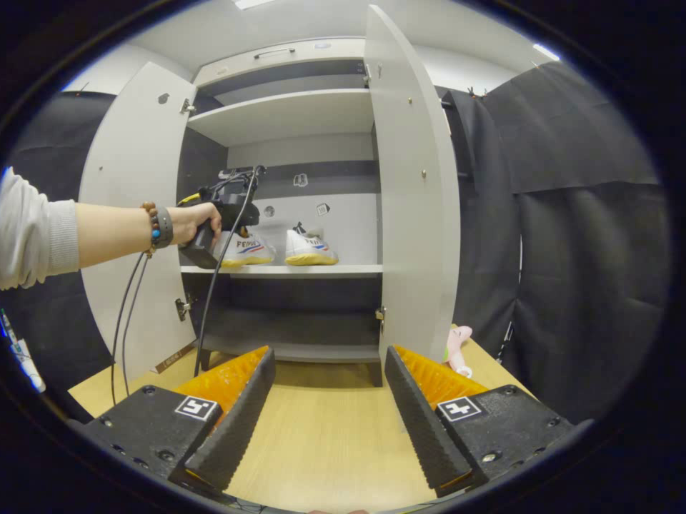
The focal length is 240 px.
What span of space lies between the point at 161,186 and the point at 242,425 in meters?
0.524

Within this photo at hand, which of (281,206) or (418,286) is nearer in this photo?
(418,286)

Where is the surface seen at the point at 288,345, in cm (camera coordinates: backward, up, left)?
(-45.3, -21.8, 11.7)

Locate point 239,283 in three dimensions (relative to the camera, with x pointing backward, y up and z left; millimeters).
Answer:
(-689, -96, 340)

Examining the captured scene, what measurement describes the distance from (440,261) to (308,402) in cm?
43.4

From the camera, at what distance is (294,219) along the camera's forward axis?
0.694 m

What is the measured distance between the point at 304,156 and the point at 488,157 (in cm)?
87.4

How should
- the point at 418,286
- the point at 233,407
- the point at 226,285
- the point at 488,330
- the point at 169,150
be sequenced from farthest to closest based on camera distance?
the point at 488,330 → the point at 226,285 → the point at 169,150 → the point at 418,286 → the point at 233,407

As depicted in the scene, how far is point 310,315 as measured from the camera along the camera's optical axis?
0.626 metres

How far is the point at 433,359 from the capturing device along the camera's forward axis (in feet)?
0.596

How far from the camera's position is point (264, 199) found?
27.01 inches

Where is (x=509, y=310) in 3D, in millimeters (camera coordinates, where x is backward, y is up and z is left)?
(-874, -287, -830)

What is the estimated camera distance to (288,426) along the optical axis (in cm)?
30.8

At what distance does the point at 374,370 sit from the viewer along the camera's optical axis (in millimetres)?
449

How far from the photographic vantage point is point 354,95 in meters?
0.401

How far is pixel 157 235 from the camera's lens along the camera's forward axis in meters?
0.218

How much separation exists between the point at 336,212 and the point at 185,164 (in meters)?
0.470

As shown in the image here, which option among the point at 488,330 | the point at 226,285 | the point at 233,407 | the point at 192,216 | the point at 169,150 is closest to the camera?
the point at 233,407

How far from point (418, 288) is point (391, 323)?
0.446 ft

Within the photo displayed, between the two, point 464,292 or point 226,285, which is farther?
point 464,292

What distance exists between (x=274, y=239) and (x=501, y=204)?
0.995m

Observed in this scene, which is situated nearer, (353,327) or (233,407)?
(233,407)

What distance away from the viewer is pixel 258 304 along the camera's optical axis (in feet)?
2.287
